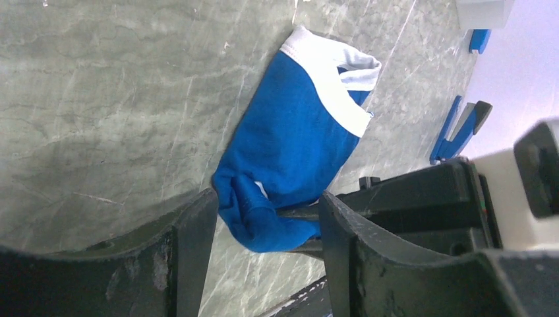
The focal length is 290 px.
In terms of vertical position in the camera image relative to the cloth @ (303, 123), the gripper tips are further down.
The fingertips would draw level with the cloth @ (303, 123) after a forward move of 2.4in.
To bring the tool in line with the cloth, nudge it right.
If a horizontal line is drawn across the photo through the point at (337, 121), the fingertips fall below it.
